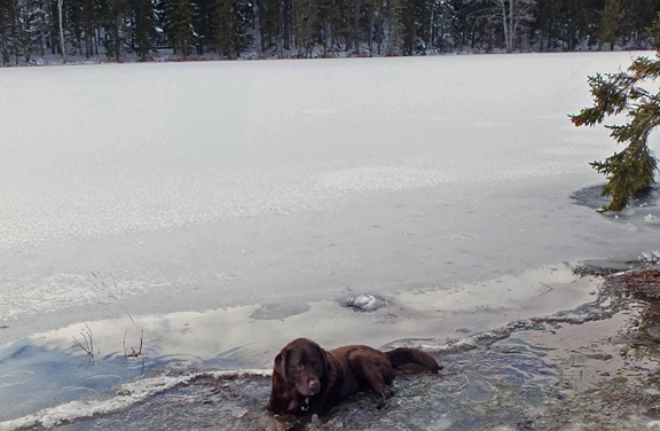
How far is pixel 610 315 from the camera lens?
5.95 metres

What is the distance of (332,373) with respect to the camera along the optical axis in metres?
4.46

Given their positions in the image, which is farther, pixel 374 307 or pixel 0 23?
pixel 0 23

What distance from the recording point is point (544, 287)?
6828mm

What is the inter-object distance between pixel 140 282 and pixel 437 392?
3.50m

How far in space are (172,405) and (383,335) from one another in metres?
1.92

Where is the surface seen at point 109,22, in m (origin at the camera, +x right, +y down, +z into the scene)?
(-18.45, -16.13, 60.44)

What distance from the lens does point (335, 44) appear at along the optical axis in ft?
236

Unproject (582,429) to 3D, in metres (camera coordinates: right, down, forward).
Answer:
(1.47, 1.24, 4.00)

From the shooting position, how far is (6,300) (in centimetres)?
645

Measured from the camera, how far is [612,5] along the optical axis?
64.2 metres

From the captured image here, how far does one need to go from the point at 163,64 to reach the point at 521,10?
37259 millimetres

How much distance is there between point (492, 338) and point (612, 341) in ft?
3.02

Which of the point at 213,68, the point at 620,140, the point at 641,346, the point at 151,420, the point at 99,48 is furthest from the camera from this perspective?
the point at 99,48

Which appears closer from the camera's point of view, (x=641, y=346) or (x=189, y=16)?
(x=641, y=346)

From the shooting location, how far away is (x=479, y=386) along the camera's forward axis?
15.4 ft

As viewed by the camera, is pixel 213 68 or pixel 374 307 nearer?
pixel 374 307

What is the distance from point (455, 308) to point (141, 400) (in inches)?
115

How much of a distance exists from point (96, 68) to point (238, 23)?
85.4 ft

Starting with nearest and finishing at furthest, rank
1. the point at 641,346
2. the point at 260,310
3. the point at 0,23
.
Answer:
the point at 641,346, the point at 260,310, the point at 0,23

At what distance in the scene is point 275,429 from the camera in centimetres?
426

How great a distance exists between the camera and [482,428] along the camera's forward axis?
13.5 feet

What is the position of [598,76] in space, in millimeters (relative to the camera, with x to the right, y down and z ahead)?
(3990, -2064, 10447)
